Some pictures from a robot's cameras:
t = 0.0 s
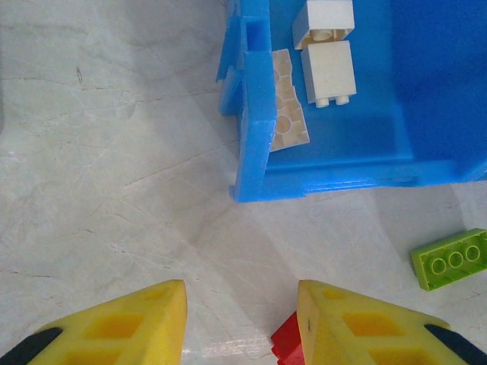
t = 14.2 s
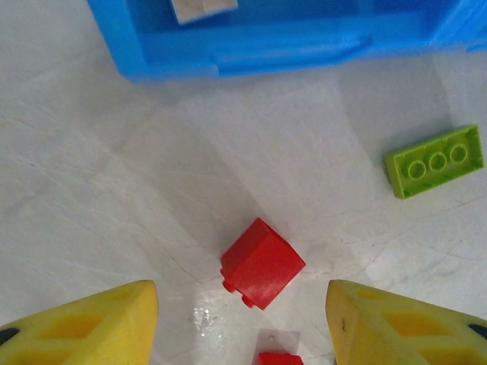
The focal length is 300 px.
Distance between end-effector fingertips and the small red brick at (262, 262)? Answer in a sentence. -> The Euclidean distance from the gripper fingertips to the small red brick at (262, 262) is 8.1cm.
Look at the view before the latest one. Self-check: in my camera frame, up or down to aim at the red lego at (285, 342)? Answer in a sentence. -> For the jaws to point directly at the red lego at (285, 342), the camera frame direction is down.
